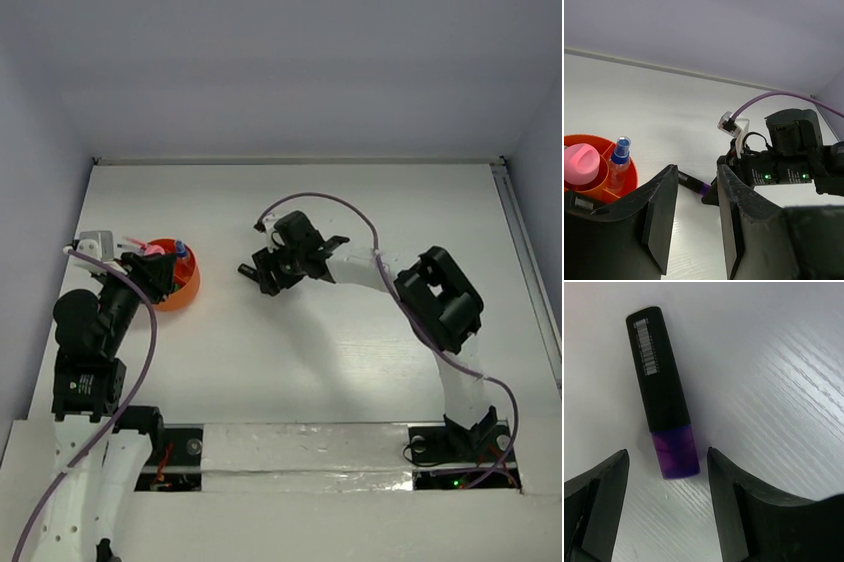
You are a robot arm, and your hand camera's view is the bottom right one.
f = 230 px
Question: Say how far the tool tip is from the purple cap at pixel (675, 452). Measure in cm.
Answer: 1.2 cm

